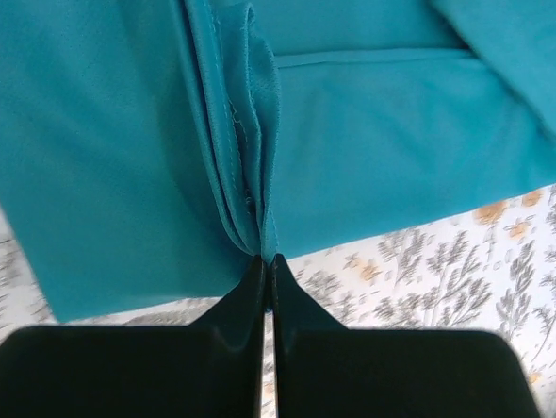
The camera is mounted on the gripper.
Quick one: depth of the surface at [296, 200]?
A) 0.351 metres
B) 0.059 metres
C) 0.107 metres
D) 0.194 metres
D
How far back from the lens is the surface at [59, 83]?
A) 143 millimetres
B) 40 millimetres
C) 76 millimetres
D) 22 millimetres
A
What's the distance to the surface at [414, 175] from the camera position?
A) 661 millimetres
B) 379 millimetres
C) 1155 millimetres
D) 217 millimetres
D
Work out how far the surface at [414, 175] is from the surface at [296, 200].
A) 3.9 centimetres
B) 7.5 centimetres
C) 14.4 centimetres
B
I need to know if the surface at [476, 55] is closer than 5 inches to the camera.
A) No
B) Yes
A
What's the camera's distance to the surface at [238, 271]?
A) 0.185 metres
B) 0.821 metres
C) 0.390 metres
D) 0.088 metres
A
